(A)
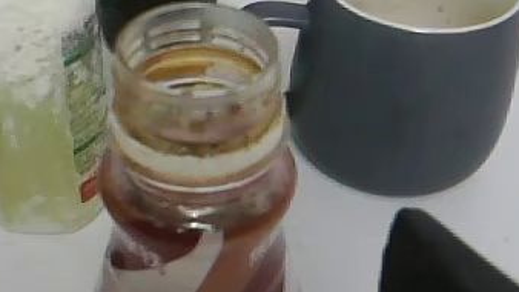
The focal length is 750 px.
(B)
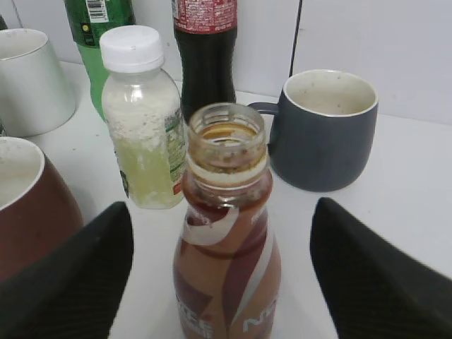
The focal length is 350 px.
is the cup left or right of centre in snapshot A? right
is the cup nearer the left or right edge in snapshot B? right
